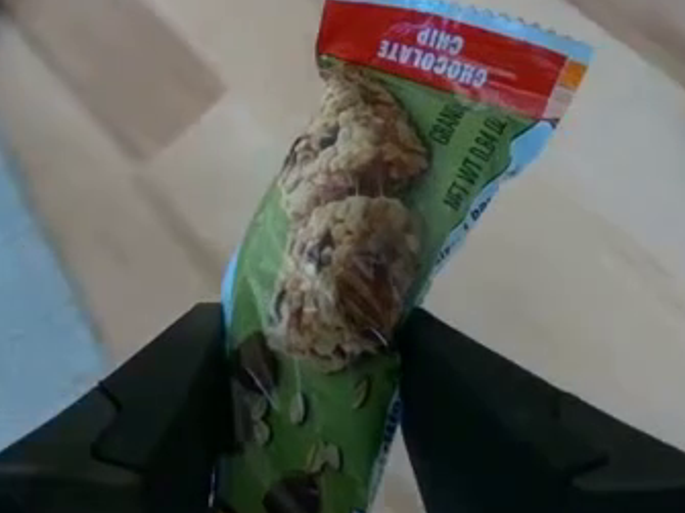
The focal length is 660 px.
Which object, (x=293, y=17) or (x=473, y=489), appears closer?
(x=473, y=489)

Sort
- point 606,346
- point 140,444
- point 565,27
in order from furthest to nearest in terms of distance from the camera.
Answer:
point 565,27 > point 606,346 > point 140,444

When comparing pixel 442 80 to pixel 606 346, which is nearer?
pixel 442 80

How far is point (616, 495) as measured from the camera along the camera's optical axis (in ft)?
0.19

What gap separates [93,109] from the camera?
0.714 feet

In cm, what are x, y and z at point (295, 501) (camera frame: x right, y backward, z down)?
(-0.7, -8.9, 3.2)

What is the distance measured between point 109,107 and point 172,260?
0.204ft

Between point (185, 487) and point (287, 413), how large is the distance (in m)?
0.02

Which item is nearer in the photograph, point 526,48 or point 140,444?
point 140,444

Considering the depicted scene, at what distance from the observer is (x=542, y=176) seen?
184 mm

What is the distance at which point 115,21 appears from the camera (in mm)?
225

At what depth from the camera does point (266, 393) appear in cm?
8.8

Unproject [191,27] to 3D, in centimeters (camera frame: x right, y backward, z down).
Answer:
(-5.2, -21.9, -7.8)

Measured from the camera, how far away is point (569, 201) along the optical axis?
18.1cm

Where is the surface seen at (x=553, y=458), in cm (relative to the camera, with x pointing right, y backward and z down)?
(1.9, -6.6, 1.9)

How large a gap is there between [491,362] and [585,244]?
3.98 inches

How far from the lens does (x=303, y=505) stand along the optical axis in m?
0.09

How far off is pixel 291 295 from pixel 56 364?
13.9cm

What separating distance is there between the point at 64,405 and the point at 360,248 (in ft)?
0.48

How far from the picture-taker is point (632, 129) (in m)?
0.18

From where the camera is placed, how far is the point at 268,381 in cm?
8.8

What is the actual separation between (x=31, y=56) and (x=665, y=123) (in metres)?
0.21

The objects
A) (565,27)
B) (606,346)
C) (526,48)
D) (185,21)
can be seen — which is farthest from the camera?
(185,21)
